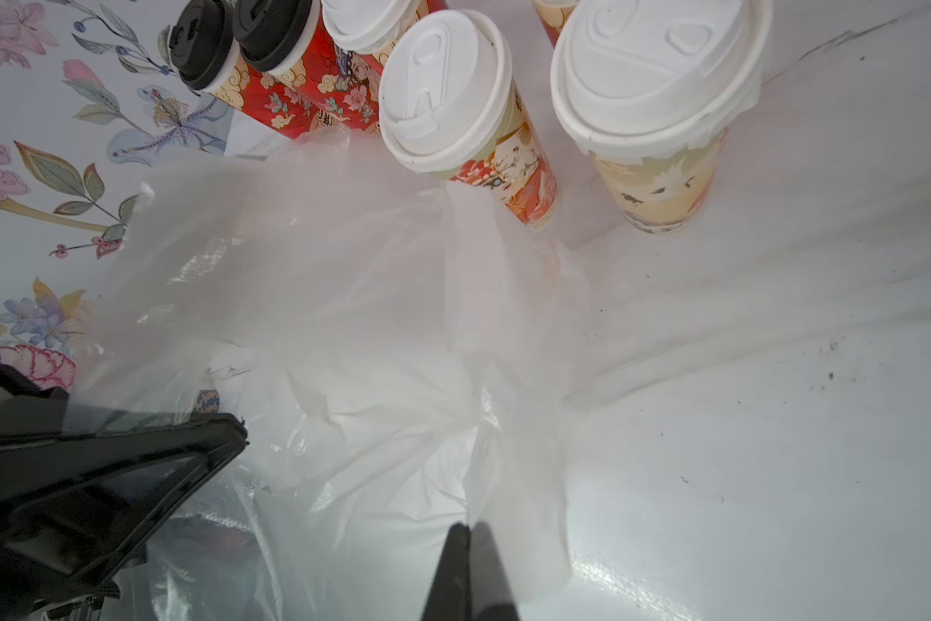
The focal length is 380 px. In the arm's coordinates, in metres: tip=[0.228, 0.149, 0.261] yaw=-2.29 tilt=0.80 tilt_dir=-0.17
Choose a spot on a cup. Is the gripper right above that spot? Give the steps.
Cup: at (658, 67)
Going straight down, the gripper lands at: (614, 455)
Error right in the image: about 0.052 m
Error up in the image: about 0.162 m
Image right, in the arm's axes = (cos(yaw), sin(yaw)) = (cos(-2.29), sin(-2.29)) = (-0.659, -0.752)
Image up, in the arm's axes = (-sin(yaw), cos(yaw)) = (0.752, -0.659)
Move = error right * image right + error up * image up = 0.052 * (-0.659, -0.752) + 0.162 * (0.752, -0.659) = (0.088, -0.146) m
New position = tip + move = (0.228, 0.149) + (0.088, -0.146) = (0.316, 0.003) m
Distance to move = sqrt(0.088^2 + (-0.146)^2) = 0.170 m
Lined up (within 0.02 m)? 0.170 >= 0.02, so no
